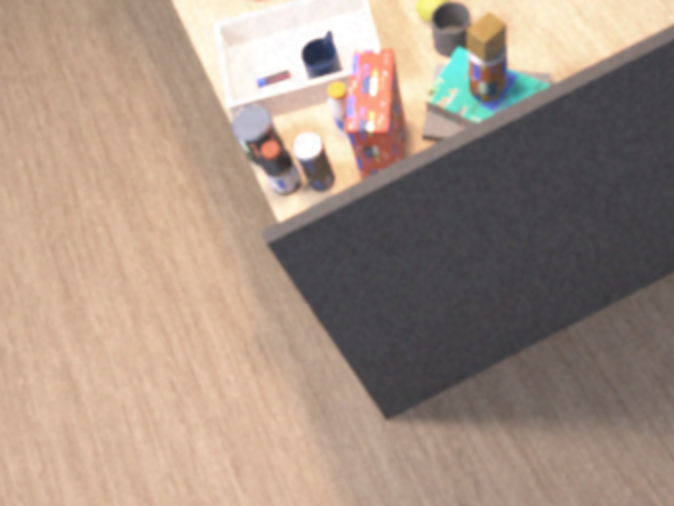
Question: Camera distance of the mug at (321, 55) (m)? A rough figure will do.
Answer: 1.5 metres.

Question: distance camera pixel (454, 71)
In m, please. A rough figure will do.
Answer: Around 1.4 metres.

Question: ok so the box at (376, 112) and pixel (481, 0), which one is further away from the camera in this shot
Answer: Pixel (481, 0) is farther.

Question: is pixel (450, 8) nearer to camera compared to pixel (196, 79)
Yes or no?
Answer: yes

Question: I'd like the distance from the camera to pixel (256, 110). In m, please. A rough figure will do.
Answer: Pixel (256, 110) sits about 1.4 metres away.

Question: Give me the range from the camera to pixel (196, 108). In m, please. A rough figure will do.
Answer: 2.7 metres from the camera.

